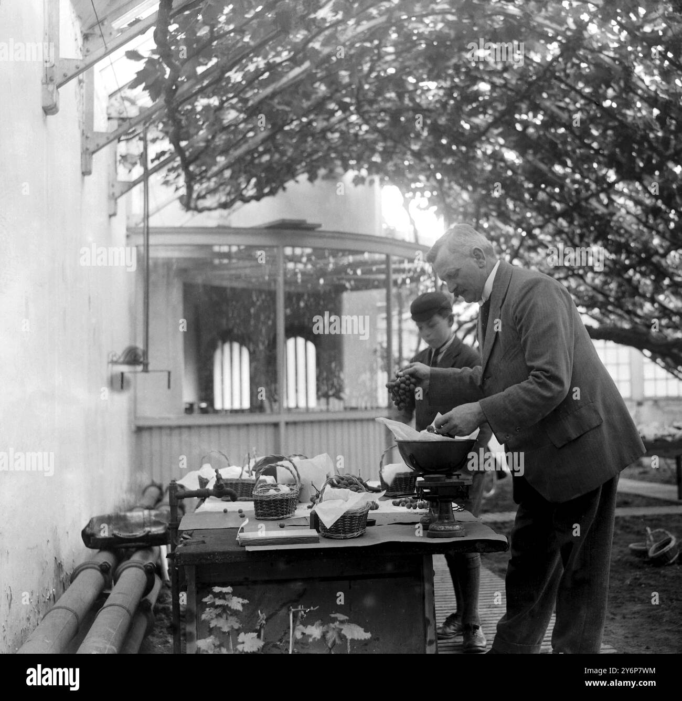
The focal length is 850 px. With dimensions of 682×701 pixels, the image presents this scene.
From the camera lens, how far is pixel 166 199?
35.8 feet

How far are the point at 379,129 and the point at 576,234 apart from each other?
3049 mm

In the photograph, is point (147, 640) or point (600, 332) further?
point (600, 332)

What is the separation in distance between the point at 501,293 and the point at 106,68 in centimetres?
574

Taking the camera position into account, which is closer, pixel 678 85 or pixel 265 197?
pixel 678 85

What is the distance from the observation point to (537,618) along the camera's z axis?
371cm

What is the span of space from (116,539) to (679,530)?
19.4 feet

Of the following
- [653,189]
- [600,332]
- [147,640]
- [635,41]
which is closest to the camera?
[147,640]

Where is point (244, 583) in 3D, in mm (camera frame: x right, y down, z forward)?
(-360, 869, 3193)

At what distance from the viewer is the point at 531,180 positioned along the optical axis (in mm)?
10836

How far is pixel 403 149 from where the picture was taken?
11633mm

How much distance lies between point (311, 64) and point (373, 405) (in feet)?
13.5

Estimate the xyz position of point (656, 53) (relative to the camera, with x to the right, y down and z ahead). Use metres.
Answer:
(2.80, -2.63, 7.58)

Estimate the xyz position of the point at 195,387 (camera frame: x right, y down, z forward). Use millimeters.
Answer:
(-1662, 419, 9750)

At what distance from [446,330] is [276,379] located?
5147mm

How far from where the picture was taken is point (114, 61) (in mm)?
8094

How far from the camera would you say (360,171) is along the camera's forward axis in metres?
11.8

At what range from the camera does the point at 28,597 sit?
4219 mm

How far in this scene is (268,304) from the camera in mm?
9953

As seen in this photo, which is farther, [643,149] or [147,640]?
[643,149]

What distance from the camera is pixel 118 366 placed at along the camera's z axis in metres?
8.41

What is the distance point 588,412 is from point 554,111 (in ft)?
22.5

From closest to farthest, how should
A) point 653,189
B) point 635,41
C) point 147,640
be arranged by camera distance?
point 147,640 → point 635,41 → point 653,189
